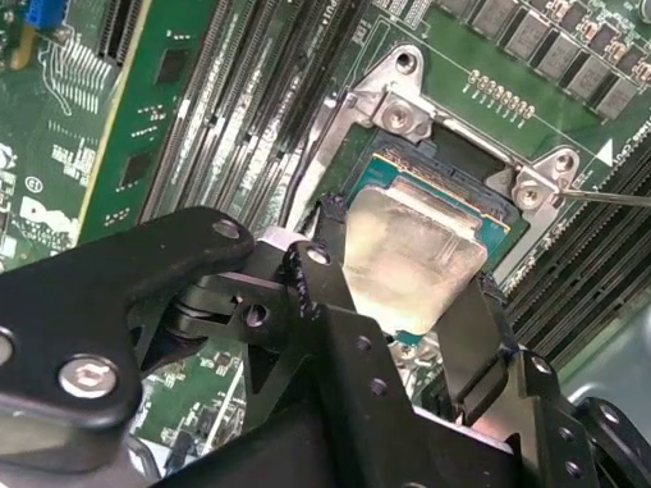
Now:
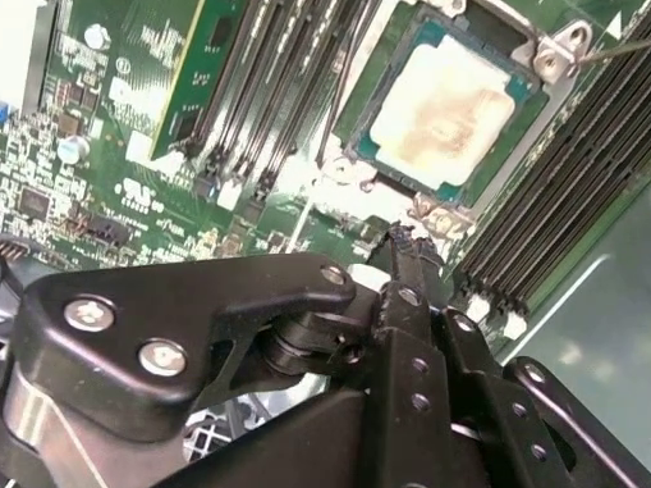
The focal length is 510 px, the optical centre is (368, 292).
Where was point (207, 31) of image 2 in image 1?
[116, 173]
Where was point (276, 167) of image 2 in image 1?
hidden
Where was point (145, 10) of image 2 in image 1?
[54, 129]
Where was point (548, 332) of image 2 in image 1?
hidden
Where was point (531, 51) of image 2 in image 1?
[508, 180]
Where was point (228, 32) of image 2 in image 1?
[148, 163]
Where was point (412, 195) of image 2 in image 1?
hidden
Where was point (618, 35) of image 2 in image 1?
[609, 161]
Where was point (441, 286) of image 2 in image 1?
out of view
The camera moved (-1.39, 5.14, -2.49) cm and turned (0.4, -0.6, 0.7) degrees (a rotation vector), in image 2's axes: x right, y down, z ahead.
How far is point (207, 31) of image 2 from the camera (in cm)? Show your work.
Match in image 1: (116, 173)
Lens distortion: small
Without the rotation = (116, 173) rotated by (-0.4, 0.6, -0.7) degrees = (122, 180)
Disparity in y = 180 - 31 = 149 px
Pixels from centre = 180 - 292 = -112 px
Depth = (focal length * move down - pixels from centre * move ahead) / disparity = (510 * 5.14 - (-112) * (-2.49)) / 149 = (2621.4 - 278.88) / 149 = 2342.52 / 149 = 15.7 cm
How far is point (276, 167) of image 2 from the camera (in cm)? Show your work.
Match in image 1: hidden, so can't triangulate
Estimated depth ≈ 20.3 cm
